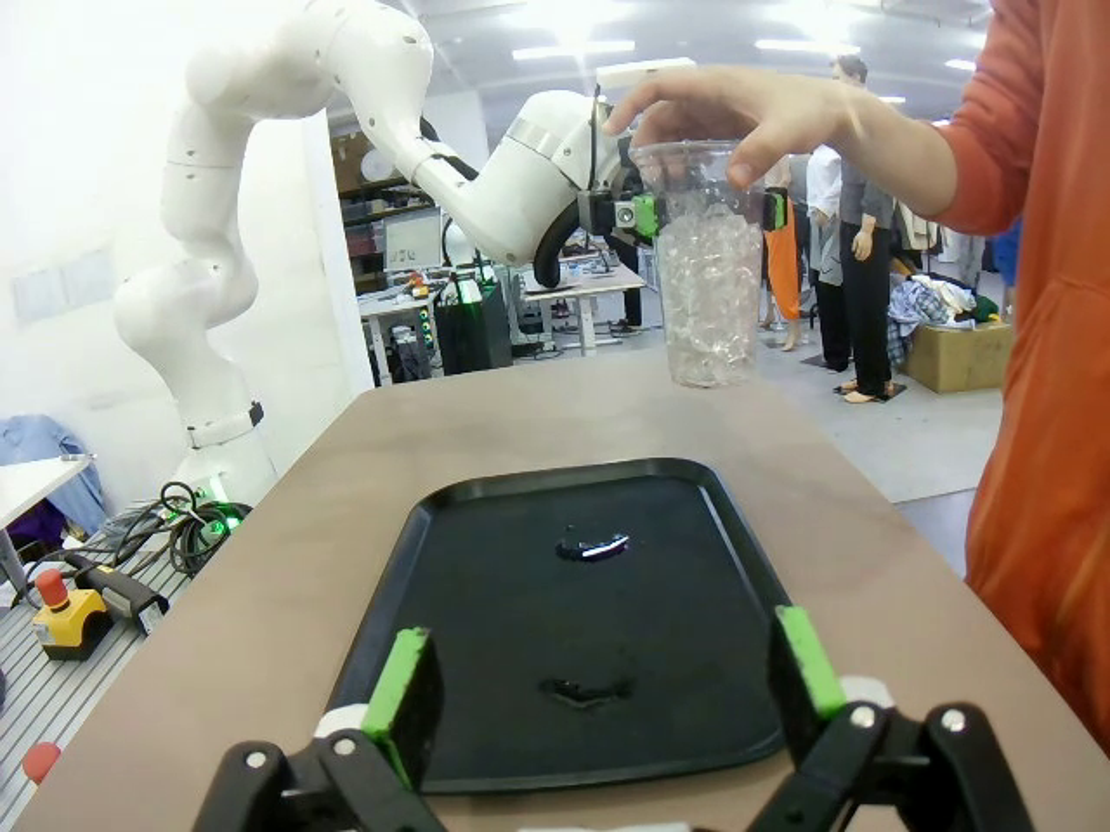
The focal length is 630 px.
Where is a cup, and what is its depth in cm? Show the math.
Location: (703, 267)
Edge pixels: (658, 269), (760, 254)
Span in pixels = sqrt((760 - 658)^2 + (269 - 254)^2) = 103 px
Physical span ≈ 6.3 cm
Depth = focal length * physical span / span in pixels = 630 * 6.3 / 103 = 38.5 cm
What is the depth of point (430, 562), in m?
0.452
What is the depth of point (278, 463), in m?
1.986
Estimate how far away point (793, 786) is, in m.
0.077
